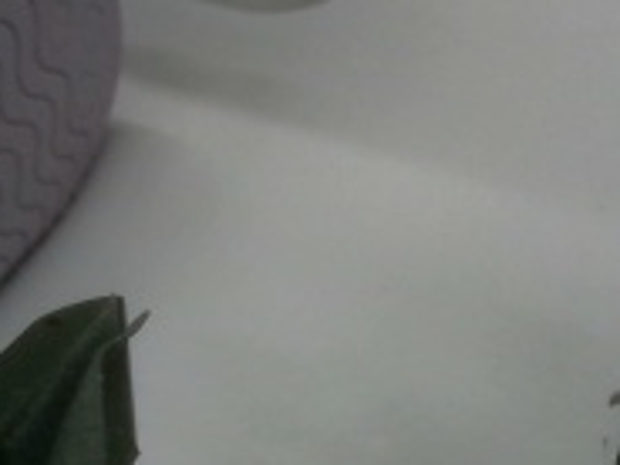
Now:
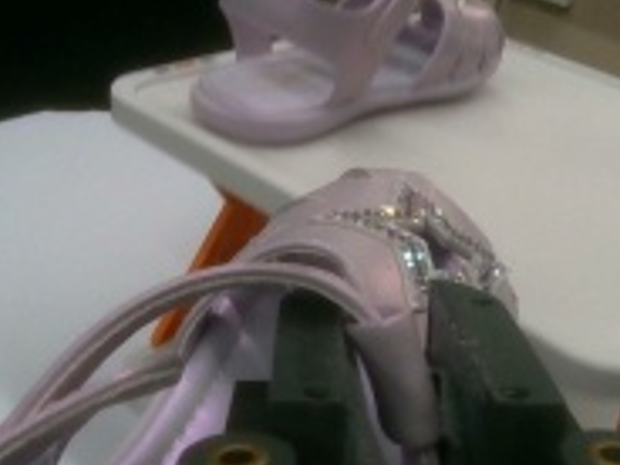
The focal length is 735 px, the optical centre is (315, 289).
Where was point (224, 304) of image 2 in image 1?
moved
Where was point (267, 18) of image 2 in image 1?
out of view
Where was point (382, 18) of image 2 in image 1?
out of view
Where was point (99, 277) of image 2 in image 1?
out of view
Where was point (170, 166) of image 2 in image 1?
out of view
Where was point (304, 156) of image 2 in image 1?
out of view
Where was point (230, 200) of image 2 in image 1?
out of view
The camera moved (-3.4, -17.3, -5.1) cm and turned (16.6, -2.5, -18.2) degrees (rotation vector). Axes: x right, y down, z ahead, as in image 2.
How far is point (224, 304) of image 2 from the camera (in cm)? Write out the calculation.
Match in image 1: it moved, so can't triangulate
Estimated depth ≈ 13.7 cm
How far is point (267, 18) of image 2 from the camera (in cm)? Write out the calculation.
Match in image 1: out of view, so can't triangulate
Estimated depth ≈ 26.2 cm
